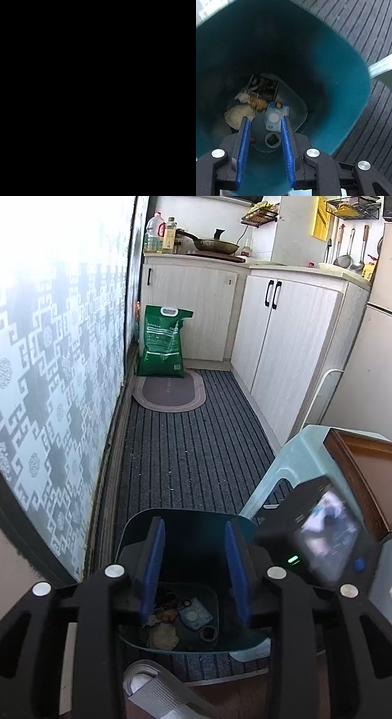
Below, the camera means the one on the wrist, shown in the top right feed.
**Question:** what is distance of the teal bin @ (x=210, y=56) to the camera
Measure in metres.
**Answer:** 0.246 m

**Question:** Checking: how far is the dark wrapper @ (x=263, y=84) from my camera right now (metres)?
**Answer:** 0.431 m

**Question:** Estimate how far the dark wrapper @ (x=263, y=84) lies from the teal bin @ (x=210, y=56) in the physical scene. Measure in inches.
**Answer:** 7.7 in

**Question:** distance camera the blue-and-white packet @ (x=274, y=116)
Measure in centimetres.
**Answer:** 42.4 cm

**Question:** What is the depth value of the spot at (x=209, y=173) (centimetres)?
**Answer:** 6.2 cm

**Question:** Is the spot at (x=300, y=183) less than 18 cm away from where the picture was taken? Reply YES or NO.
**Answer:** YES

